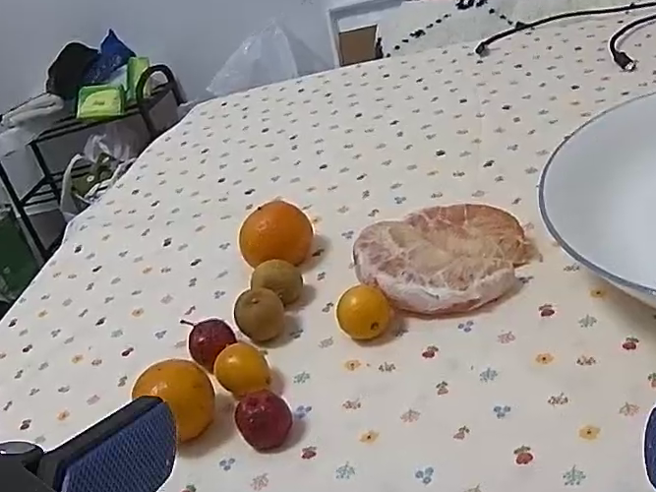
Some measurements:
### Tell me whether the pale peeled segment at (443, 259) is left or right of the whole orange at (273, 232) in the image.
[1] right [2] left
[1] right

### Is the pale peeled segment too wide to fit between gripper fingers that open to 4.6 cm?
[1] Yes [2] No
[1] Yes

